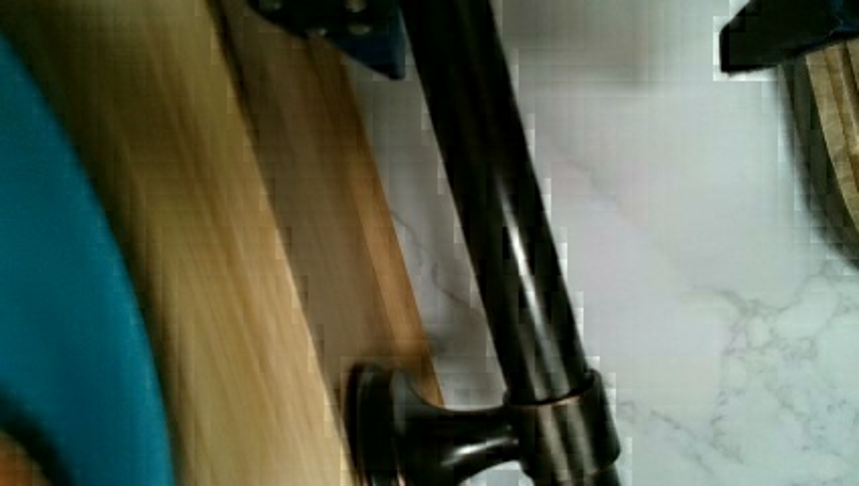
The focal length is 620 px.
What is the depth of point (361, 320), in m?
0.179
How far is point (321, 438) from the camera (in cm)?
11.3
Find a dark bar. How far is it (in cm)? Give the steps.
Position in the image: (456, 51)
Edge pixels: (457, 205), (535, 184)
Span in the image = sqrt((535 - 457)^2 + (205 - 184)^2) = 81 px
True span ≈ 2.0 cm
Depth = focal length * true span / span in the image = 620 * 2.0 / 81 = 15.3 cm
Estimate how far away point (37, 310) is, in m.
0.101
